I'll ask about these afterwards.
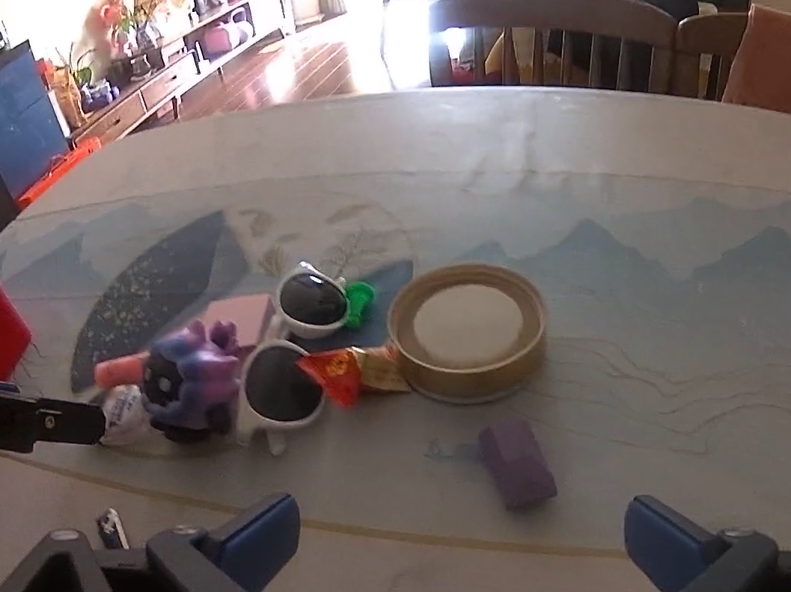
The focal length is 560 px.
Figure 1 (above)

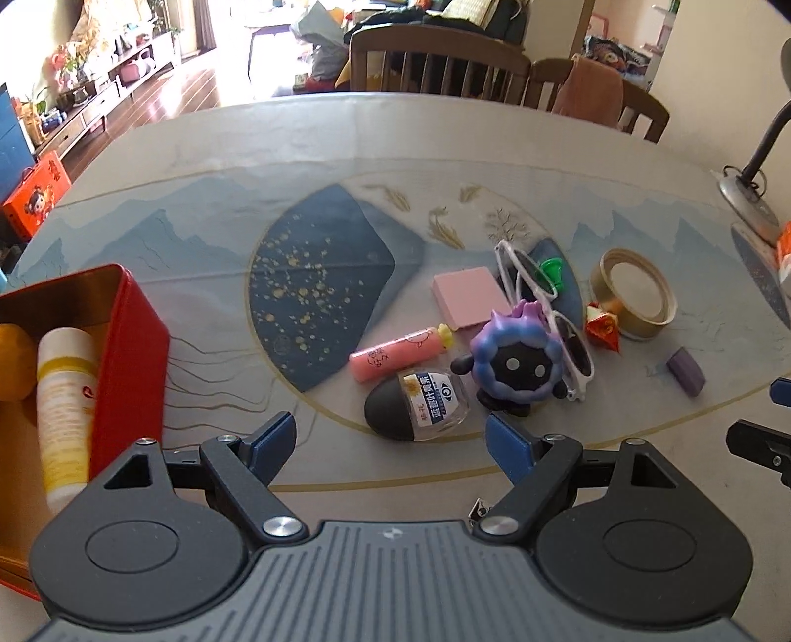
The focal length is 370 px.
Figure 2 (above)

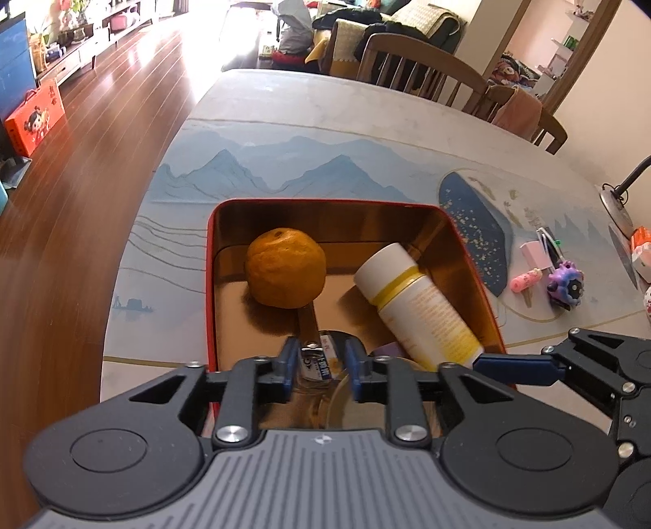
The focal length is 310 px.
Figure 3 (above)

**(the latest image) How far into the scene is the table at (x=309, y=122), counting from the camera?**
0.364 m

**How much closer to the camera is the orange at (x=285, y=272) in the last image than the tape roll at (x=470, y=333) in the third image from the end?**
0.085 m

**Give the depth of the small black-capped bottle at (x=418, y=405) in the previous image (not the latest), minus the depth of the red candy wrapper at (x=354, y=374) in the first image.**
-0.066 m

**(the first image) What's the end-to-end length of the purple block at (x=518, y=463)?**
0.040 m

